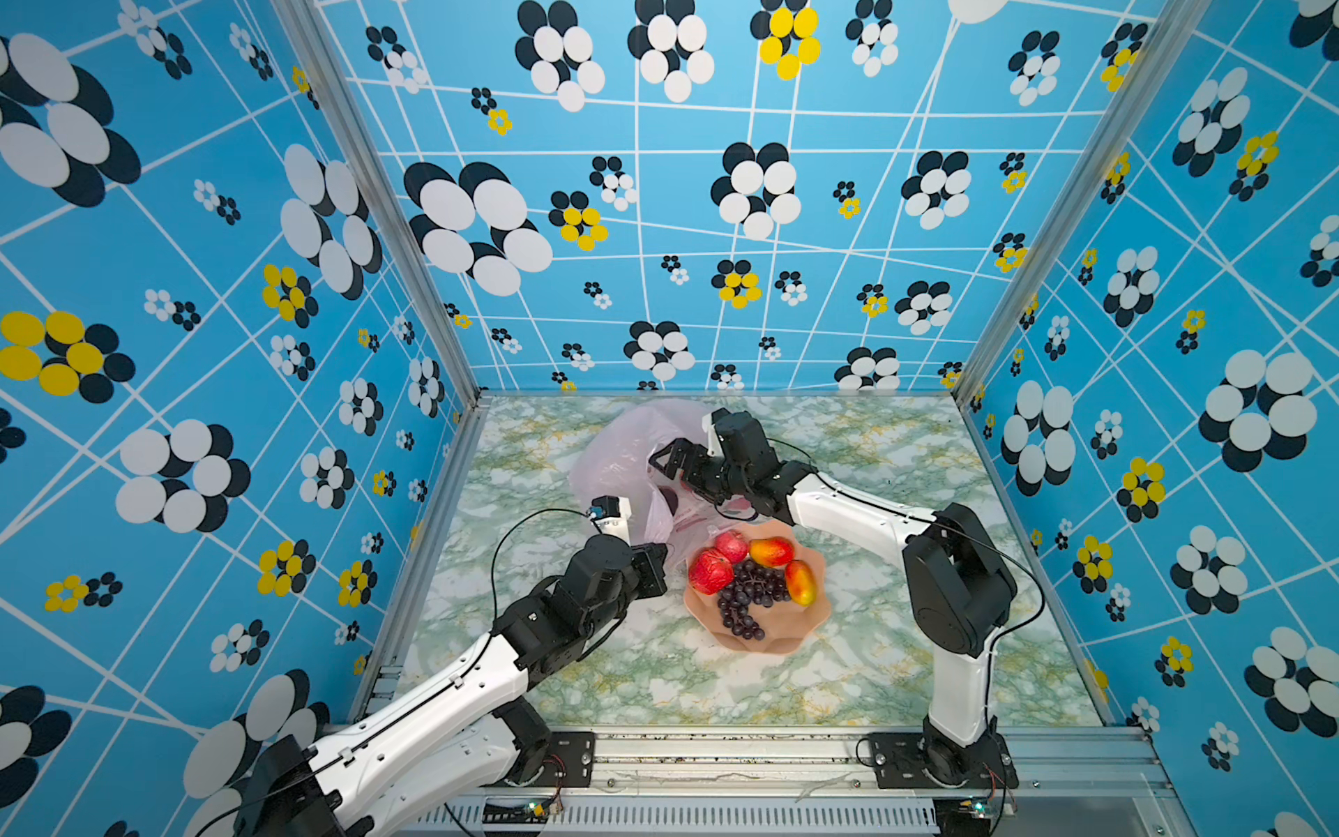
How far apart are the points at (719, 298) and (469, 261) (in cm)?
50.2
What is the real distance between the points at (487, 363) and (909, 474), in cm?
97.6
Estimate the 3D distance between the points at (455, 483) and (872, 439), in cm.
91.4
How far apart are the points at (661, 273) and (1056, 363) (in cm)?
78.1
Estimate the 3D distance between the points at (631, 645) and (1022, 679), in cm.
63.4
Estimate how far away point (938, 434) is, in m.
1.154
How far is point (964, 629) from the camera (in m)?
0.495
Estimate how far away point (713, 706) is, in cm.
80.4
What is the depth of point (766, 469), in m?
0.729
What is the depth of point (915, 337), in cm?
113.8
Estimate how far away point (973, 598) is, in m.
0.512
